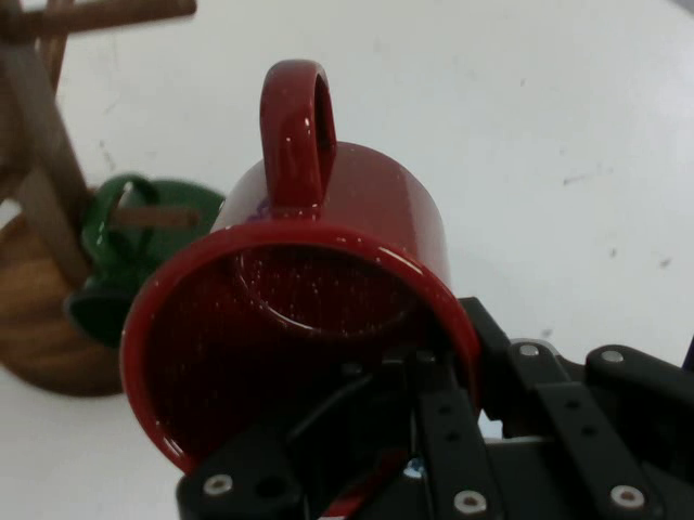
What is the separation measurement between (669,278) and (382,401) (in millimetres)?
475

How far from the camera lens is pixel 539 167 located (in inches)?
22.00

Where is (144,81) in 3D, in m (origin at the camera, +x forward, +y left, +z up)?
(0.508, 0.156, 0.137)

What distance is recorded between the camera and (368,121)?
539 millimetres

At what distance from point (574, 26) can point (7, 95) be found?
563 millimetres

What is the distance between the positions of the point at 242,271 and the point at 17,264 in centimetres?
24.8

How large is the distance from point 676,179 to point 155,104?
44.8 centimetres

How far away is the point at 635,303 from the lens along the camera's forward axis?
0.529 m

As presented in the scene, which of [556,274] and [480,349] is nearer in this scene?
[480,349]

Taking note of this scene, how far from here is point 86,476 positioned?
1.294 ft

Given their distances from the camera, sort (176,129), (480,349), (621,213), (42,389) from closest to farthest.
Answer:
(480,349), (42,389), (176,129), (621,213)

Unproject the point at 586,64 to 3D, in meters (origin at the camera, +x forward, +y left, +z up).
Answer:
(0.617, -0.222, 0.182)

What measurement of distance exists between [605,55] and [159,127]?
0.418 metres

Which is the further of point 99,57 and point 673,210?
point 673,210

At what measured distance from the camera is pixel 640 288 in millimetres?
536

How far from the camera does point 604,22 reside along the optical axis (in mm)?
645

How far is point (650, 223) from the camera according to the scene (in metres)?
0.562

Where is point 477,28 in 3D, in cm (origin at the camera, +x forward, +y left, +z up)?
(60.5, -11.9, 21.2)

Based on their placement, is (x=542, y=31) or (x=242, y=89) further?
(x=542, y=31)

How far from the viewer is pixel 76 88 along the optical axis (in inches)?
19.36

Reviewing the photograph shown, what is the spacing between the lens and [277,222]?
5.79 inches

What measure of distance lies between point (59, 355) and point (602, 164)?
1.495 feet

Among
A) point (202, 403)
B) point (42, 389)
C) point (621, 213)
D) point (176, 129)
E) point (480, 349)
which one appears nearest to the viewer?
point (480, 349)
